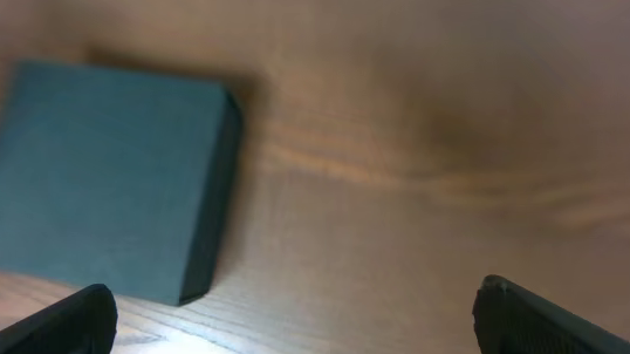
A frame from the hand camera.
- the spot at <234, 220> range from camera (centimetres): 38.4
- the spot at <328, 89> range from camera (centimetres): 41.6
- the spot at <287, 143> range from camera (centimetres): 40.2
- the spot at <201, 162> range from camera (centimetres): 31.0
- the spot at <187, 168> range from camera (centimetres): 30.8
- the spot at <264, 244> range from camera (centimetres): 37.9
